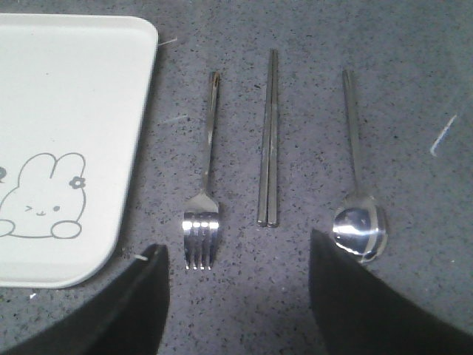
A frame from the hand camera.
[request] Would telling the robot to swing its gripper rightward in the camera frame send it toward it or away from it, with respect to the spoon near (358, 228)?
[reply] toward it
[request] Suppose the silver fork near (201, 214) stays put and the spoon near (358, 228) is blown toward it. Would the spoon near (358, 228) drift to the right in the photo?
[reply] no
